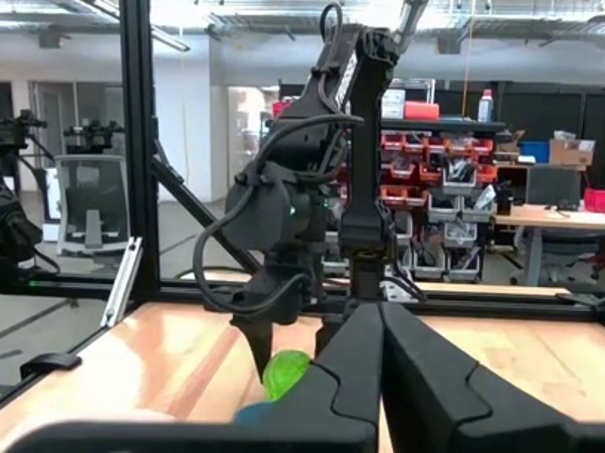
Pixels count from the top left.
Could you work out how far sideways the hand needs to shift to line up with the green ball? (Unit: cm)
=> Left 5.2 cm.
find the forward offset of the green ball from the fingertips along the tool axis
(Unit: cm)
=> Around 31.6 cm.
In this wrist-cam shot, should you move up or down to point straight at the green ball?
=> Down.
